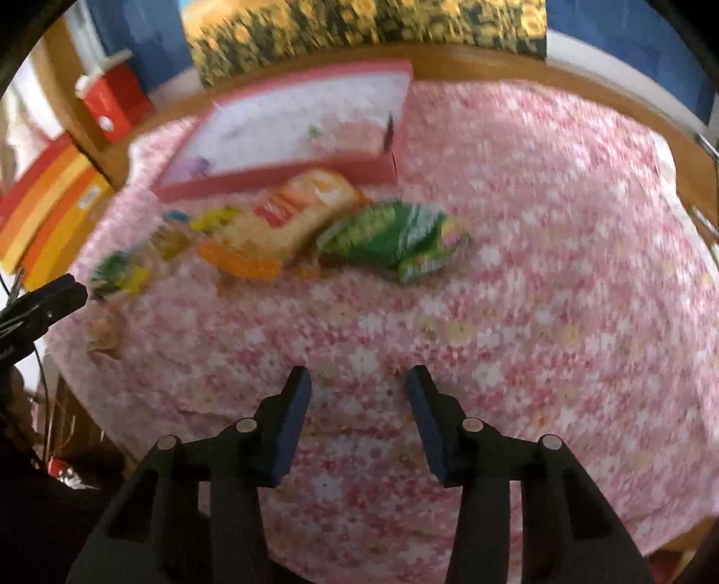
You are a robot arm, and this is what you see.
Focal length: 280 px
how far between point (518, 282) and the green packet at (391, 238)
Measure in centimeters. Leave out the unit.
Answer:
7.2
What's farther from the viewpoint: point (479, 400) or the orange bag at (288, 216)?
Answer:
orange bag at (288, 216)
When you look at this picture and think about how far things are from the camera, which would you say is nearer, point (345, 533) or point (518, 282)?
Answer:
point (345, 533)
Tell me the distance from the viewpoint to the green packet at (391, 238). Measure in centimeters. Leave out the unit.
Answer:
12.8
Is it point (325, 329) or point (250, 419) that's farther from the camera?
Answer:
point (325, 329)
Give me the depth of point (439, 310). Measure in centimeters. Leave out the unit.
Answer:
13.1
Estimate the camera's range to point (523, 456). Measure in centimeters. Leave out the unit.
Answer:
6.1
